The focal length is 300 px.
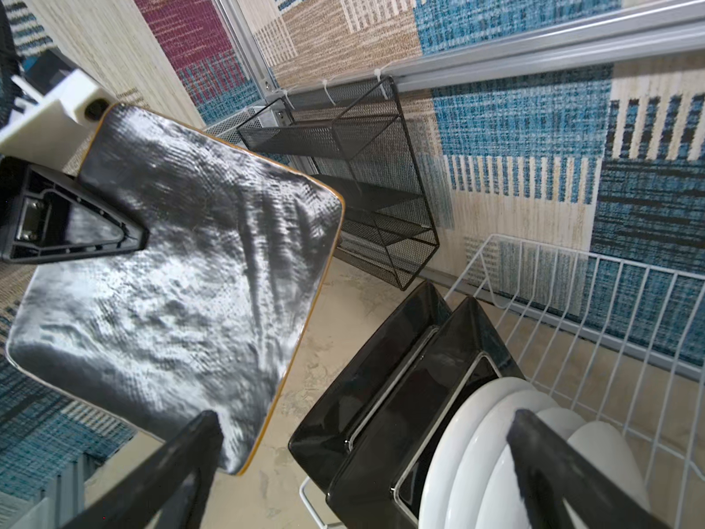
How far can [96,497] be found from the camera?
1.890 feet

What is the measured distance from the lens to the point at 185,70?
2.011ft

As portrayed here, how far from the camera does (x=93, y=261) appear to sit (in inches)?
9.42

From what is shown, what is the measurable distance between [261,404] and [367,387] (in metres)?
0.109

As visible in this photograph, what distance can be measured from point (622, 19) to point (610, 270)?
296 millimetres

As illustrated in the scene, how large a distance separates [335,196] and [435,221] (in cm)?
40.7

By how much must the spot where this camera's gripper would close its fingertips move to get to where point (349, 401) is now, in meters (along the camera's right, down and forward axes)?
(-0.007, 0.071, 0.188)

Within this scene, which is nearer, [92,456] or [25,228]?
[25,228]

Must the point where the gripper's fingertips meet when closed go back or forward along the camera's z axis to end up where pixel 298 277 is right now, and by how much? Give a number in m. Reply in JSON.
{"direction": "forward", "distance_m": 0.133}

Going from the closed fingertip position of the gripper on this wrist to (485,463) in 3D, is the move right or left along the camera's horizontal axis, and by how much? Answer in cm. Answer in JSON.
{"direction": "right", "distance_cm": 9.9}

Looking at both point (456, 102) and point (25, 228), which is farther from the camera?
point (456, 102)

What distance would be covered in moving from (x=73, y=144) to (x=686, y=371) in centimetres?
71.1

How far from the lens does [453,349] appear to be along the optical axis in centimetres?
27.4

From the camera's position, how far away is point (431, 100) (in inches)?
17.37

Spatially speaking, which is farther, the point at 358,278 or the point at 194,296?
the point at 358,278

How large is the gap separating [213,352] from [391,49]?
43.8 cm

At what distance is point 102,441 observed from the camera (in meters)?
0.686

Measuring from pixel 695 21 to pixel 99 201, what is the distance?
1.470ft

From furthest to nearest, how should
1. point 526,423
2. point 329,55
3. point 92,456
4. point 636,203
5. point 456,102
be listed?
point 92,456 → point 329,55 → point 456,102 → point 636,203 → point 526,423

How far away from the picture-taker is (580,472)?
0.219 feet

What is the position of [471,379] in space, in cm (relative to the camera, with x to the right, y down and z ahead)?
(11.2, 10.0, 27.3)

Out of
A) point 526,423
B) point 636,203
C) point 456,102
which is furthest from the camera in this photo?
point 456,102

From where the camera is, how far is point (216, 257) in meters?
0.236

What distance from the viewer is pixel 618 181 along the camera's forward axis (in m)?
0.333

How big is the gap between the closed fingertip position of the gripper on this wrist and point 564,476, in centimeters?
5.3

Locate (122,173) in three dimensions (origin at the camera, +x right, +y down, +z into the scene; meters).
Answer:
(-0.181, -0.067, 0.242)

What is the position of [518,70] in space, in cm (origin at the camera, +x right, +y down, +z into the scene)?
(16.7, -18.1, 28.9)
